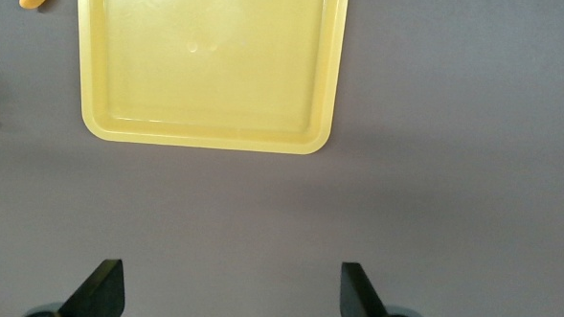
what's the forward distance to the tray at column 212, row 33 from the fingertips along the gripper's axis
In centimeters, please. 35.1 cm
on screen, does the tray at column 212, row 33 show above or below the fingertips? above
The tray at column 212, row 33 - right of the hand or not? no
